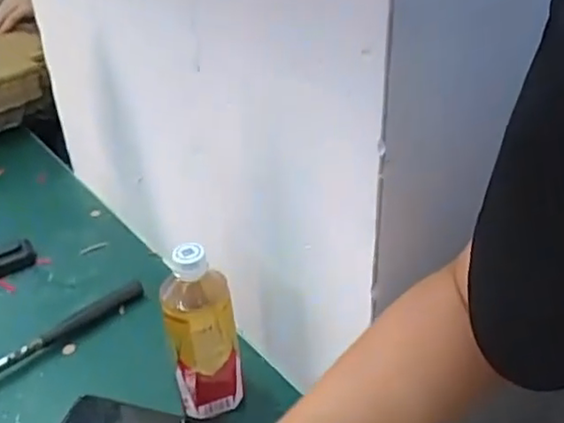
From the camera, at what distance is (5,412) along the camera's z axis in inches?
26.25

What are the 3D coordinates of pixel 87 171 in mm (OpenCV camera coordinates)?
(-303, -63, 969)

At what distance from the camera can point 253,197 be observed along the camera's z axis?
609mm

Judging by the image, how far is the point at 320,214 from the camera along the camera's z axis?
62.8 centimetres

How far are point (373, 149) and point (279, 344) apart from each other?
27.8cm

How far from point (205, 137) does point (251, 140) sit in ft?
0.270

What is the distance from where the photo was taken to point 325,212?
628mm

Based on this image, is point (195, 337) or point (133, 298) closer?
point (195, 337)

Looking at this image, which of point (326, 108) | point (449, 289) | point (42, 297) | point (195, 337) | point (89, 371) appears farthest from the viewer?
point (42, 297)

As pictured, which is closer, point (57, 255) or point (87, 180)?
point (57, 255)

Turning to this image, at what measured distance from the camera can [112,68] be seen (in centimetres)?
76.4

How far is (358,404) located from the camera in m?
0.413

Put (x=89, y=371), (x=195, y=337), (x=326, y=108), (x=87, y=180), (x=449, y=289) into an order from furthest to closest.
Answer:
(x=87, y=180)
(x=89, y=371)
(x=195, y=337)
(x=326, y=108)
(x=449, y=289)

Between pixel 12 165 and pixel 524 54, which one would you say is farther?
pixel 12 165

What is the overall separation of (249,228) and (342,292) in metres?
0.135

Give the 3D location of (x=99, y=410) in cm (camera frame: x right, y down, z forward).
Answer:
(-18.3, 19.8, 63.8)

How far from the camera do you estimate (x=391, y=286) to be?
0.502 metres

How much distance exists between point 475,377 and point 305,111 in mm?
233

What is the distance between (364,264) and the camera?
2.224 ft

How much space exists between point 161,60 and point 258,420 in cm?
37.8

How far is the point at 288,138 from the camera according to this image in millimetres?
540

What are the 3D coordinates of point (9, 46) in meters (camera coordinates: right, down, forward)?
(-0.540, -0.327, 1.219)

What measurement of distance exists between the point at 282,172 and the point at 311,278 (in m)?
0.156
